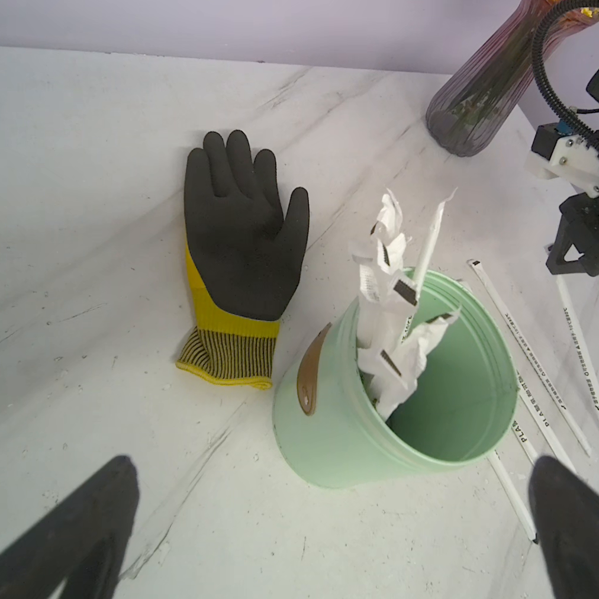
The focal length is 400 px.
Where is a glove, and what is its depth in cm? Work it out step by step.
Pixel: (247, 241)
Endpoints: (238, 384), (249, 147)
Span in the image = √((249 - 238)² + (384 - 147)²) = 237 px
Real span ≈ 21.9 cm
Depth = focal length · real span / span in the image = 400 · 21.9 / 237 = 37.0 cm
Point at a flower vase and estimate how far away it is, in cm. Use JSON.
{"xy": [472, 103], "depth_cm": 53.6}
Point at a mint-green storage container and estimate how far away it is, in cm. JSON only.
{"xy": [342, 448], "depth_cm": 22.7}
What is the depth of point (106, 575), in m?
0.08
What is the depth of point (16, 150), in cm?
33.7
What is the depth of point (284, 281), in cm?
35.6
